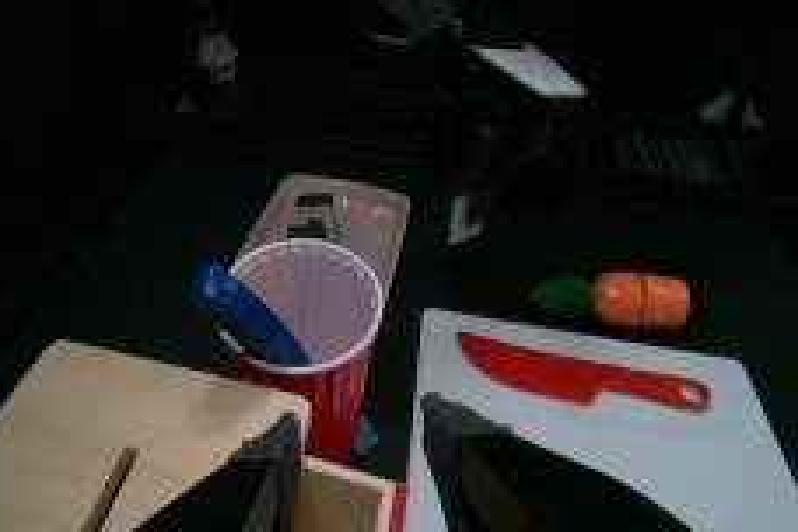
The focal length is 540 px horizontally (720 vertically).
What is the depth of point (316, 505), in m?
0.257
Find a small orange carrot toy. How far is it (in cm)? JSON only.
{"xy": [638, 299], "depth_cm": 44.4}
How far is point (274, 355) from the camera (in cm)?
26.5
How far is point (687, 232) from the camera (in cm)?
56.5
